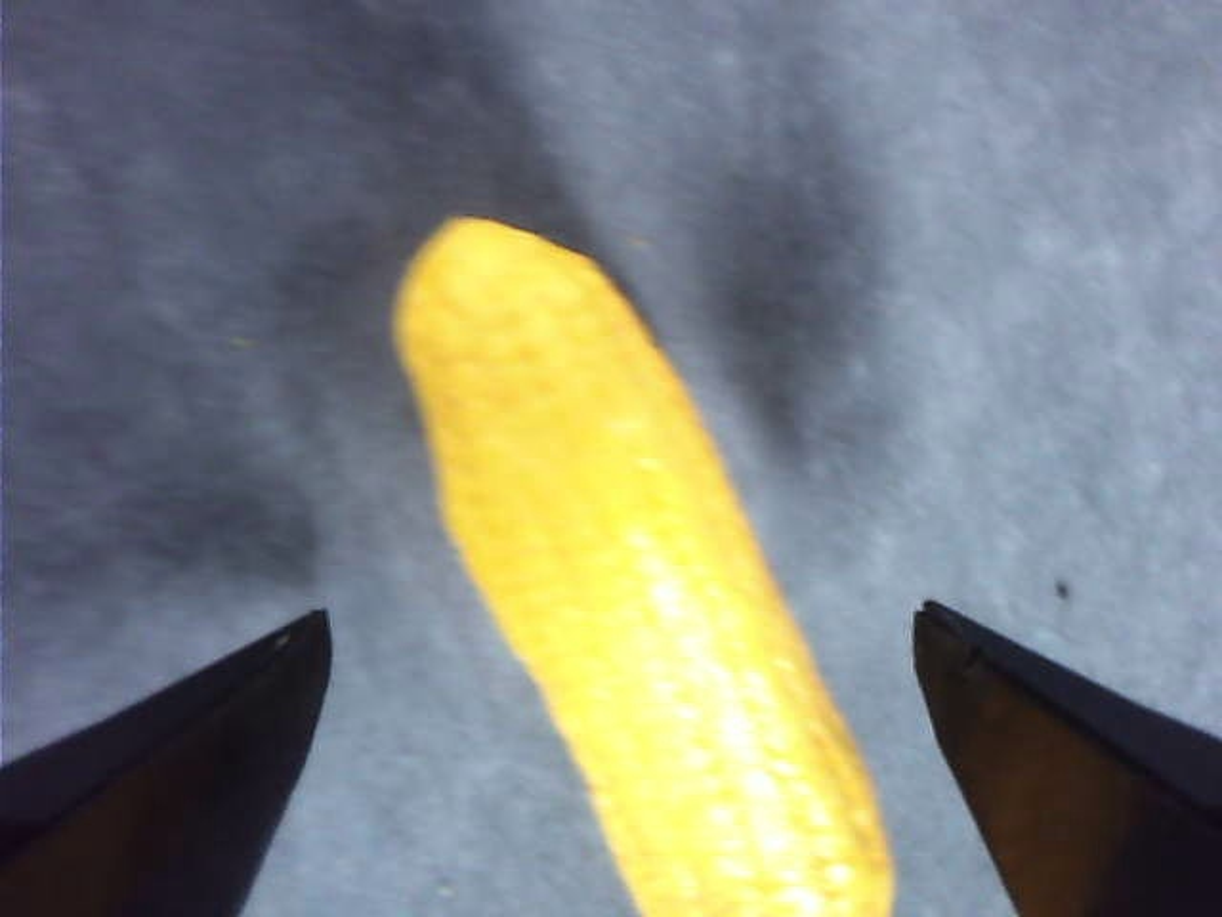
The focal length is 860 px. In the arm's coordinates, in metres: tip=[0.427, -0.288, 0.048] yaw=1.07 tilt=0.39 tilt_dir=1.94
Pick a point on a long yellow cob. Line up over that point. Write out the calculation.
Long yellow cob: at (631, 612)
Where the gripper would land: (624, 634)
Offset right in the image ≈ -0.001 m
Offset up in the image ≈ 0.005 m
Image right, in the arm's axes = (cos(yaw), sin(yaw)) = (cos(1.07), sin(1.07)) = (0.480, 0.877)
Image up, in the arm's axes = (-sin(yaw), cos(yaw)) = (-0.877, 0.480)
Move = offset right × image right + offset up × image up = -0.001 × (0.480, 0.877) + 0.005 × (-0.877, 0.480) = (-0.005, 0.002) m
Target = tip + move = (0.427, -0.288) + (-0.005, 0.002) = (0.422, -0.286) m
Distance to move = √((-0.005)² + 0.002²) = 0.005 m
Lined up before moving (within 0.02 m)? 0.005 < 0.02, so yes
